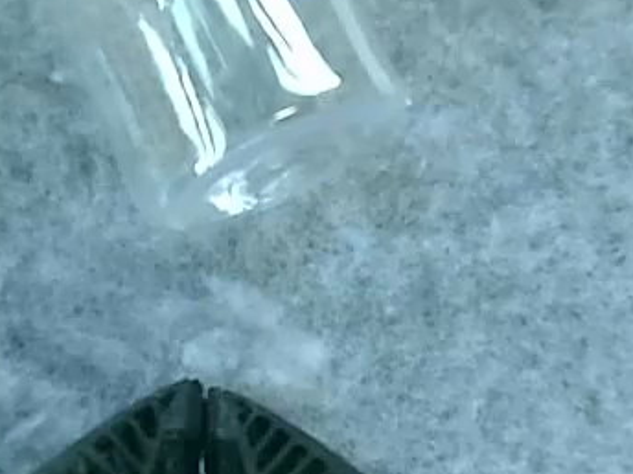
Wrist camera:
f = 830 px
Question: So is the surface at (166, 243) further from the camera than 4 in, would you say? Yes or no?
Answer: Yes.

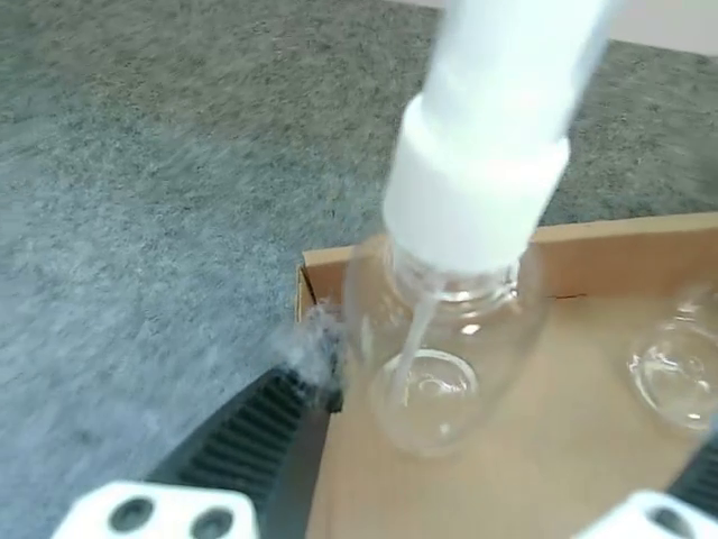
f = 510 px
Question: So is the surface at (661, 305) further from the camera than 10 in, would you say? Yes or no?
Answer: No.

